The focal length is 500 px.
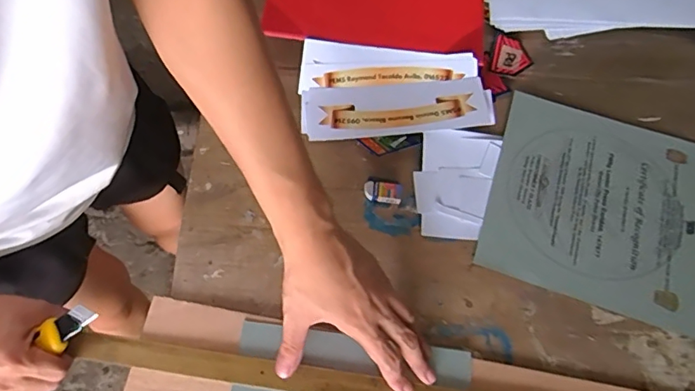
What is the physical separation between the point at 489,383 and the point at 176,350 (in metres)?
0.292

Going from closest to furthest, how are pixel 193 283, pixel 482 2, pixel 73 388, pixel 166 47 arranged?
pixel 166 47 < pixel 193 283 < pixel 482 2 < pixel 73 388

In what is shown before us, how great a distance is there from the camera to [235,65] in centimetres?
35.1

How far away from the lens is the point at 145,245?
1277 mm

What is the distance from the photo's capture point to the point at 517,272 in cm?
52.2

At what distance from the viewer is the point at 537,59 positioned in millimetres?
623

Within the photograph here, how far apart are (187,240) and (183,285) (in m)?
0.047

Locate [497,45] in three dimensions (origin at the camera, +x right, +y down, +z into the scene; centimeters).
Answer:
(18.2, -18.4, 62.1)

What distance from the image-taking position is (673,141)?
0.585 m

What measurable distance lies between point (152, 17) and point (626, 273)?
1.629 ft

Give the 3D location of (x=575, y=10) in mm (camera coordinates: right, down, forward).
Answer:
(279, -229, 630)

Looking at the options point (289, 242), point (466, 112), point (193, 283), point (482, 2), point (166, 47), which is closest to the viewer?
point (166, 47)

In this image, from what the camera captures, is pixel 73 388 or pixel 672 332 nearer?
pixel 672 332

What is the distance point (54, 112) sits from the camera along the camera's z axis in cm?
32.3

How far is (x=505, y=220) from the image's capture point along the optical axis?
0.542m

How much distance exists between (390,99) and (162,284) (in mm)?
909

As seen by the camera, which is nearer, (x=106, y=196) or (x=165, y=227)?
(x=106, y=196)

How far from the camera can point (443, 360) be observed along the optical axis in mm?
484

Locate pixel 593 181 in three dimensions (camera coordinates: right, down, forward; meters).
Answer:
(0.263, -0.016, 0.564)

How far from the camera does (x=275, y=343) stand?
47.6 cm

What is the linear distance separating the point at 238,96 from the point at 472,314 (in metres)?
0.310
